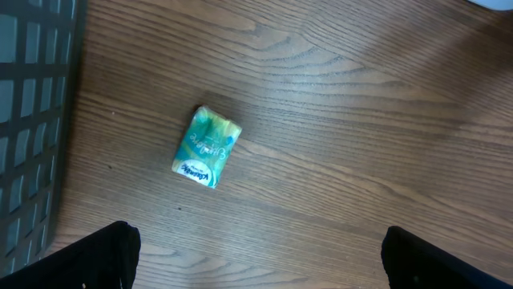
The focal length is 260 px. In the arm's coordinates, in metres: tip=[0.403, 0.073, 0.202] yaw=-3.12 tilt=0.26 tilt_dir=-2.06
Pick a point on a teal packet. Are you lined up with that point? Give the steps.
Teal packet: at (212, 133)
Spot straight below the gripper: (234, 138)
Offset right in the image: about -0.022 m
Offset up in the image: about 0.005 m
Image right, in the arm's axes = (cos(yaw), sin(yaw)) = (cos(-3.12), sin(-3.12)) = (-1.000, -0.022)
Image up, in the arm's axes = (-sin(yaw), cos(yaw)) = (0.022, -1.000)
Move = offset right * image right + offset up * image up = -0.022 * (-1.000, -0.022) + 0.005 * (0.022, -1.000) = (0.022, -0.005) m
Goal = tip + move = (0.403, 0.073) + (0.022, -0.005) = (0.425, 0.068) m
Length of the move = sqrt(0.022^2 + (-0.005)^2) = 0.023 m
Lined up (within 0.02 m)? 0.023 >= 0.02, so no
